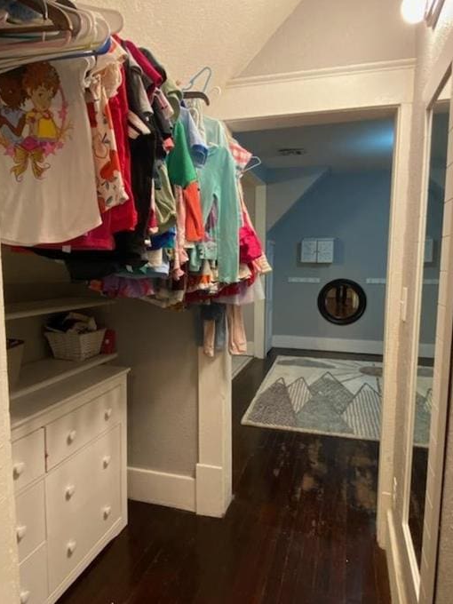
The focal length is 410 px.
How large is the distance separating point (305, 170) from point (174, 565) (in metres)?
4.79

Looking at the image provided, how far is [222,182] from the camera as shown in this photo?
1.59 m

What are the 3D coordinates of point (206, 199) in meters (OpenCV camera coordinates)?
(-0.08, -0.38, 1.53)

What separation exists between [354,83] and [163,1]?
937 mm

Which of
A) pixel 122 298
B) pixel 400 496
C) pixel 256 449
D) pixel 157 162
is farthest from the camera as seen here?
pixel 256 449

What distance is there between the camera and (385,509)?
198 centimetres

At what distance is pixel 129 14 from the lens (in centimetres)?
138

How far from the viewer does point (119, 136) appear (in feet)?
3.12

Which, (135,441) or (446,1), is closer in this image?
(446,1)

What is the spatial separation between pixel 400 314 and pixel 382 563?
1.16 m

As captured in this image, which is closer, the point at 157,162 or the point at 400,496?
the point at 157,162

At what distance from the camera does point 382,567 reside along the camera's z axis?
1.84 m

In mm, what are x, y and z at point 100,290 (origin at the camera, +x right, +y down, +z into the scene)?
(-457, -43, 1464)

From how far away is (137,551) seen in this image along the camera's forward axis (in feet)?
6.22

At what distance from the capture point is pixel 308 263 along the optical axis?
239 inches

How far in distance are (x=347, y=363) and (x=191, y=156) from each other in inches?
179

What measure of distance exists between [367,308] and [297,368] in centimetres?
163

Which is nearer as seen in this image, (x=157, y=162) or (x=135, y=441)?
(x=157, y=162)

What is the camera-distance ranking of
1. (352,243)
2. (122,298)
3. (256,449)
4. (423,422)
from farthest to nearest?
(352,243) > (256,449) > (122,298) > (423,422)

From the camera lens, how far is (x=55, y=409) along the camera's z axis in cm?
153

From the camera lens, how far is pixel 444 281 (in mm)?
1080

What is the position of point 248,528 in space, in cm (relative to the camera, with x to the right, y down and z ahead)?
(11, 118, 209)

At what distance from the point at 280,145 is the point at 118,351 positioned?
3012 millimetres
